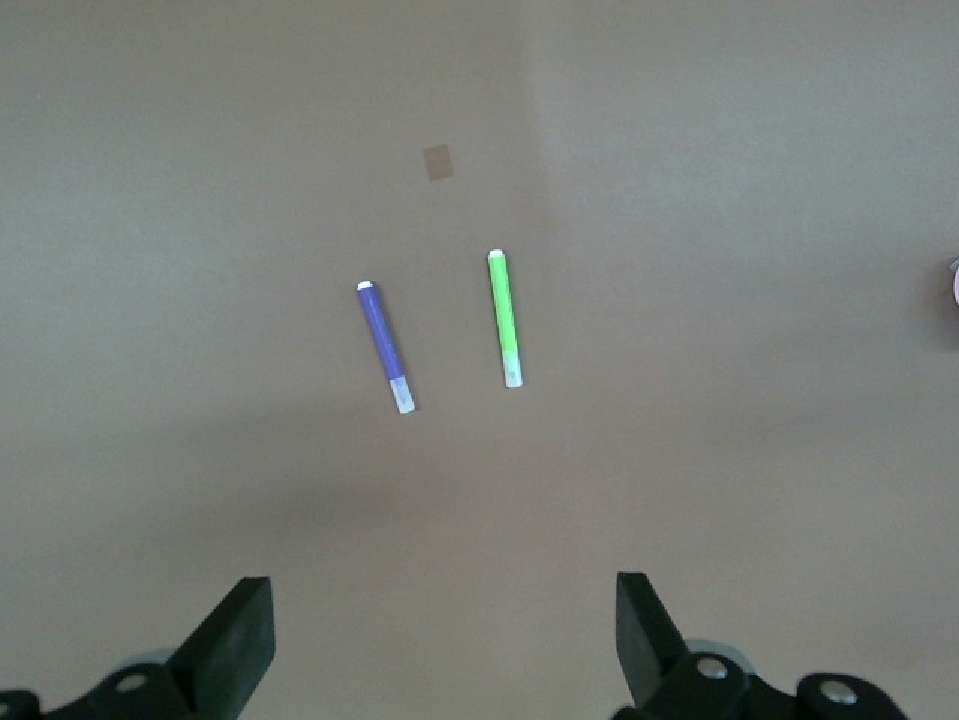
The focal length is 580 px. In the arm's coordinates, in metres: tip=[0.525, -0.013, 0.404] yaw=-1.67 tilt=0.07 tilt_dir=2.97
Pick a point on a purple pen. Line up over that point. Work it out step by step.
Purple pen: at (384, 348)
Going straight down, the gripper lands at: (475, 362)
Error right in the image ≈ -0.088 m
Error up in the image ≈ 0.017 m
Image right, in the arm's axes = (cos(yaw), sin(yaw)) = (cos(-1.67), sin(-1.67)) = (-0.099, -0.995)
Image up, in the arm's axes = (-sin(yaw), cos(yaw)) = (0.995, -0.099)
Move = error right · image right + error up · image up = -0.088 · (-0.099, -0.995) + 0.017 · (0.995, -0.099) = (0.026, 0.086) m
New position = tip + move = (0.525, -0.013) + (0.026, 0.086) = (0.551, 0.073) m
Length of the move = √(0.026² + 0.086²) = 0.090 m
Lined up to begin with (within 0.02 m)? 0.090 ≥ 0.02, so no
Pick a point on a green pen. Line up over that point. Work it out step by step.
Green pen: at (507, 317)
Going straight down, the gripper lands at: (475, 362)
Error right in the image ≈ 0.032 m
Error up in the image ≈ 0.044 m
Image right, in the arm's axes = (cos(yaw), sin(yaw)) = (cos(-1.67), sin(-1.67)) = (-0.099, -0.995)
Image up, in the arm's axes = (-sin(yaw), cos(yaw)) = (0.995, -0.099)
Move = error right · image right + error up · image up = 0.032 · (-0.099, -0.995) + 0.044 · (0.995, -0.099) = (0.041, -0.036) m
New position = tip + move = (0.525, -0.013) + (0.041, -0.036) = (0.566, -0.049) m
Length of the move = √(0.041² + (-0.036)²) = 0.055 m
Lined up to begin with (within 0.02 m)? 0.055 ≥ 0.02, so no
